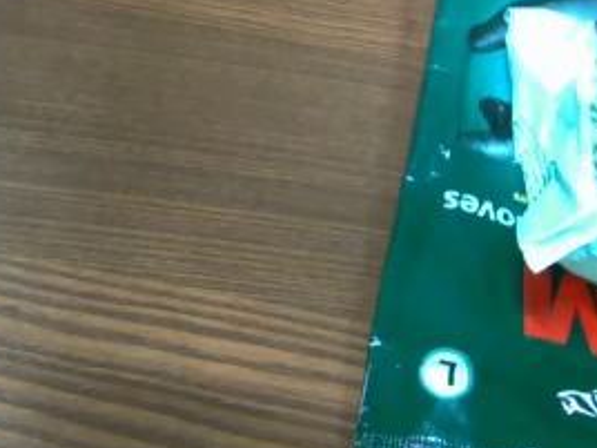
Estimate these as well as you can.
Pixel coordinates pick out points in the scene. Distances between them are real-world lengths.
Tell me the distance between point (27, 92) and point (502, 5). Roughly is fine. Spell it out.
nineteen centimetres
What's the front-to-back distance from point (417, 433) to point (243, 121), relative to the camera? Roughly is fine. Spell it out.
five centimetres
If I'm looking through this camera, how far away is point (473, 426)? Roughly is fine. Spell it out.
twenty-two centimetres
